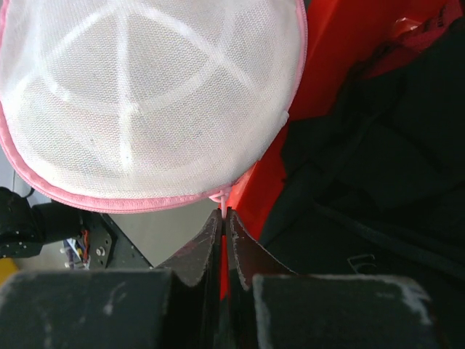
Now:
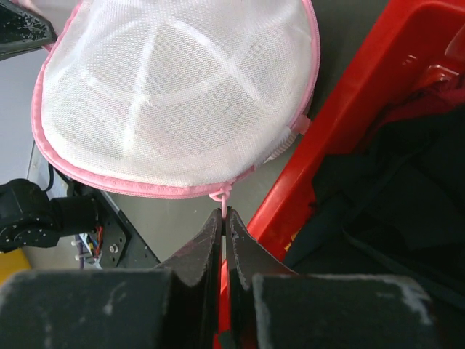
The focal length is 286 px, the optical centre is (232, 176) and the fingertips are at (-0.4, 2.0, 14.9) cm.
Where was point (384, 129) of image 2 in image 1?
[352, 88]
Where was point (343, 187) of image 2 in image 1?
[311, 156]
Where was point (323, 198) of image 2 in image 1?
[293, 170]
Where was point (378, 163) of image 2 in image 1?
[346, 125]
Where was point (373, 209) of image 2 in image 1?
[344, 175]
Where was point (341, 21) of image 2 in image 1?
out of view
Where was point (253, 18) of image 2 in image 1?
out of view
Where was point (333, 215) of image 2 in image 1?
[304, 186]
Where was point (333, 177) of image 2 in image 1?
[300, 145]
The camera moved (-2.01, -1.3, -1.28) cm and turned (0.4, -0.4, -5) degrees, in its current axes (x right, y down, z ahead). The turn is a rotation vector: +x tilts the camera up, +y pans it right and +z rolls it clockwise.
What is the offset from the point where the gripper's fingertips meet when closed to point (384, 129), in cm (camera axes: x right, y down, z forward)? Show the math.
Same point in image 1: (352, 88)
Lens distortion: small
Without the rotation = (352, 88) rotated by (-0.4, 0.4, 5) degrees = (361, 101)
Disparity in y = 101 - 129 = -28 px
Pixels from centre = 101 - 176 = -75 px
Depth = (focal length * move down - pixels from centre * move ahead) / disparity = (286 * (-1.3) - (-75) * (-1.28)) / (-28) = (-371.8 - 96) / (-28) = -467.8 / (-28) = 16.7 cm
Right of the camera = (x - centre x) * depth / focal length = (384 - 232) * 16.7 / 286 = 8.9 cm
Down from the camera = (y - centre y) * depth / focal length = (129 - 176) * 16.7 / 286 = -2.7 cm
From the fingertips = (right, down, depth) - fingertips = (8.9, -2.7, 16.7) - (-0.4, 2.0, 14.9) = (9.3, -4.7, 1.8) cm
Is that point where the fingertips would close? no
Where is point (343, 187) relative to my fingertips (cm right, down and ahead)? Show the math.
Same point in image 1: (311, 156)
Lens distortion: small
Without the rotation = (311, 156) rotated by (-0.4, 0.4, 5) degrees = (314, 165)
Disparity in x = 314 - 343 = -29 px
Pixels from centre = 314 - 232 = 82 px
Depth = (focal length * move right - pixels from centre * move ahead) / disparity = (286 * (-2.01) - 82 * (-1.28)) / (-29) = (-574.86 - (-104.96)) / (-29) = -469.9 / (-29) = 16.2 cm
Right of the camera = (x - centre x) * depth / focal length = (343 - 232) * 16.2 / 286 = 6.3 cm
Down from the camera = (y - centre y) * depth / focal length = (187 - 176) * 16.2 / 286 = 0.6 cm
From the fingertips = (right, down, depth) - fingertips = (6.3, 0.6, 16.2) - (-0.4, 2.0, 14.9) = (6.7, -1.4, 1.3) cm
Is that point where the fingertips would close? no
